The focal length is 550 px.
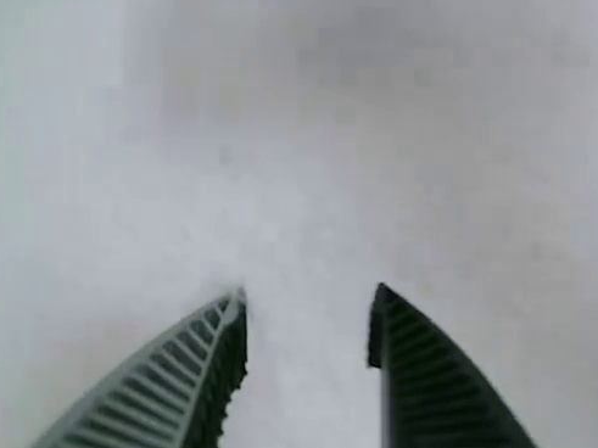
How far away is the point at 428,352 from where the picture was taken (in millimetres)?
113

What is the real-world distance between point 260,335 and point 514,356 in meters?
0.093

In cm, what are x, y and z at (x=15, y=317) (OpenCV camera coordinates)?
(-12.8, 4.2, 24.6)

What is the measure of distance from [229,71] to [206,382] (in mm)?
152

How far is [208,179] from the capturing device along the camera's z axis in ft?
0.744

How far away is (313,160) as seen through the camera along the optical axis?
0.218m

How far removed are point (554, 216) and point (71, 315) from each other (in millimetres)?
198

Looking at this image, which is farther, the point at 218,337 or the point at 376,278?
the point at 376,278

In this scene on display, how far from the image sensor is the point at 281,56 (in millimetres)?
221

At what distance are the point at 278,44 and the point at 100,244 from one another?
0.374 feet

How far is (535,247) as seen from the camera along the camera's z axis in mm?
202

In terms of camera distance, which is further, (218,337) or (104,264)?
(104,264)

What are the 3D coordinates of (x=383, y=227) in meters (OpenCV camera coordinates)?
(0.032, 0.001, 0.212)

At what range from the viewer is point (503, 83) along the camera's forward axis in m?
0.204

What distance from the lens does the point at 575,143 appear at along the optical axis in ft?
0.656

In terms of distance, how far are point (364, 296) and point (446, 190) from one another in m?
0.050

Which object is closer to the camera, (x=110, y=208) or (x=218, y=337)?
(x=218, y=337)

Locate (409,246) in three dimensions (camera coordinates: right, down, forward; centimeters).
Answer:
(4.1, 0.8, 21.1)

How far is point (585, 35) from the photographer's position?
19.9cm

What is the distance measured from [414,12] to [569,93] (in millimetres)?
62

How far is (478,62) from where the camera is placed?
0.206 meters
